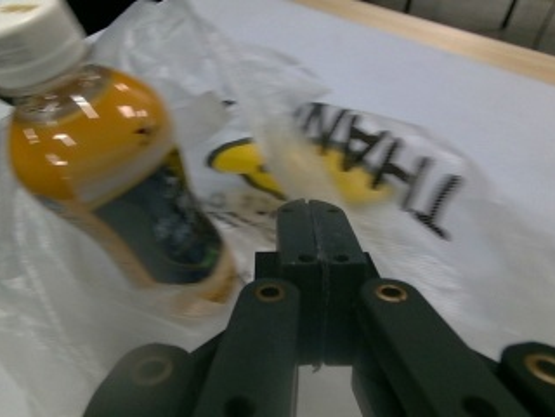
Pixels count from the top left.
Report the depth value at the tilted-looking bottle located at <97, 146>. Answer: About 11.4 centimetres.
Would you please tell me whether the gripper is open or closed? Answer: The gripper is closed, with its fingertips pressed together.
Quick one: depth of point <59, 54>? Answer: About 10.5 centimetres.
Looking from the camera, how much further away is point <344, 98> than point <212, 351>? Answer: About 26.6 centimetres.
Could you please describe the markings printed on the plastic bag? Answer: The bag has large dark lettering and some yellow shapes printed on it.
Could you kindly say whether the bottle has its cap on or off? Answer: The bottle has its white cap on.
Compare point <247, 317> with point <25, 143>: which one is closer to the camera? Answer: Point <247, 317>.
